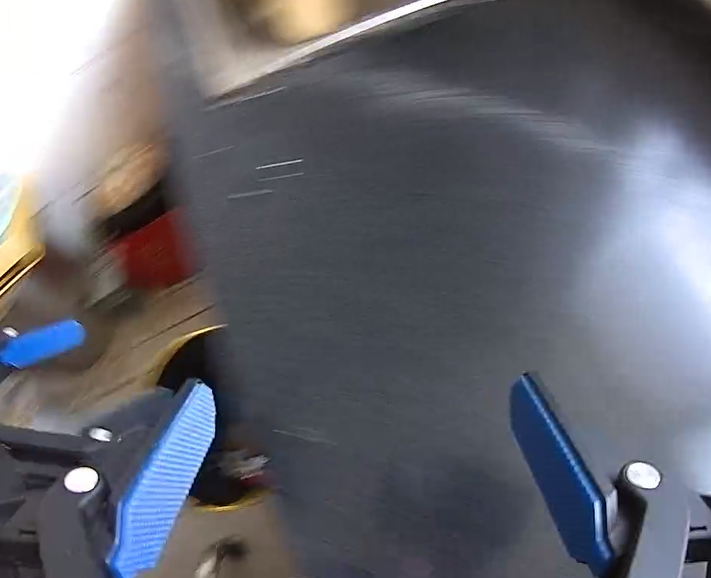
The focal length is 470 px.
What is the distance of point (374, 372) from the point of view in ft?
0.90

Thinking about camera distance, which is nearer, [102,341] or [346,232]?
[346,232]

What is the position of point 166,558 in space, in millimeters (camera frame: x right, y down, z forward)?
(-488, 699, 991)

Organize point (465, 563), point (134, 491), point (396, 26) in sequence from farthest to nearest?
point (396, 26) → point (465, 563) → point (134, 491)

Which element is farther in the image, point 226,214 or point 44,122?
point 44,122

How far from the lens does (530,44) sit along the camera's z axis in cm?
35.3

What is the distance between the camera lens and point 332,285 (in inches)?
11.91

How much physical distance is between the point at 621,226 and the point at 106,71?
1.15 m

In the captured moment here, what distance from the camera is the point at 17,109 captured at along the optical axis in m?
0.89

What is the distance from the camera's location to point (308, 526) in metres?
0.24

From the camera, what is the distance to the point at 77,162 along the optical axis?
1.10 m

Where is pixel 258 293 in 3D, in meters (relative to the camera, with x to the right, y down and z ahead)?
(-0.065, 0.004, 0.314)

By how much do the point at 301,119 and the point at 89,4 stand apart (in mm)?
854

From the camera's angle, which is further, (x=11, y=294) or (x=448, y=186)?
(x=11, y=294)

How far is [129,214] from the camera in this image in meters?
1.06

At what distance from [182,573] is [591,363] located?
1.14 m

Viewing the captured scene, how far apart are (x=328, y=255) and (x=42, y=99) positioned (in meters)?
1.07

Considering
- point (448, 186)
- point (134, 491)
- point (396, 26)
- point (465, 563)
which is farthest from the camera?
point (396, 26)

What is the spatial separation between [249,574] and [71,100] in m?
1.24

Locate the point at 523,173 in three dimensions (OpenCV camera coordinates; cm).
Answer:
(11.6, -7.9, 30.3)

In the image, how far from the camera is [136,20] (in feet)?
2.87

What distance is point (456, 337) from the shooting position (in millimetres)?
271

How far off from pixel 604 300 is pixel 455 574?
0.597 feet
